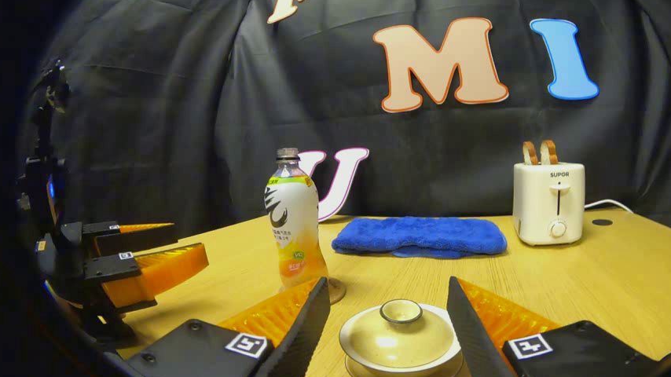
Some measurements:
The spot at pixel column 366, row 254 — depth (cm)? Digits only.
46.8
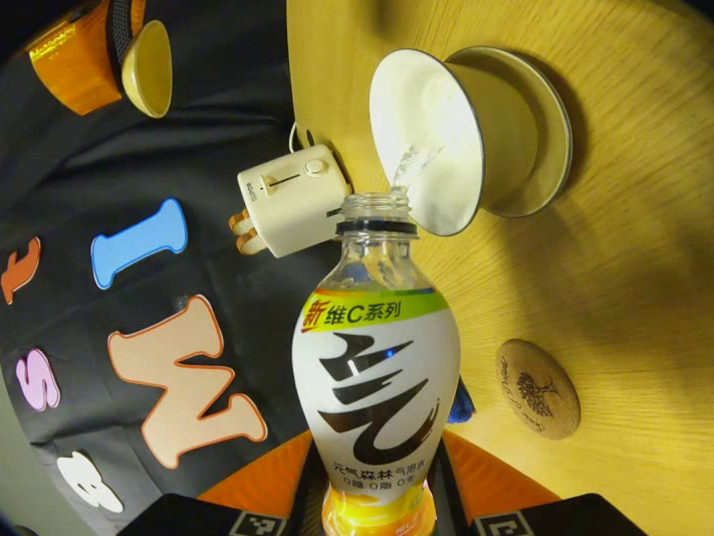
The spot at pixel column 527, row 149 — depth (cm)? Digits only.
11.2
